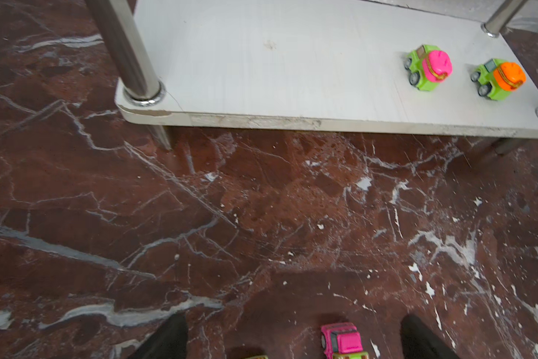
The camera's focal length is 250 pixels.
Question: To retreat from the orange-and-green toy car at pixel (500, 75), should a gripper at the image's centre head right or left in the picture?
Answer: Left

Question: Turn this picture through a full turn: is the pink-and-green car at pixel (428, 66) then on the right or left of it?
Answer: Right

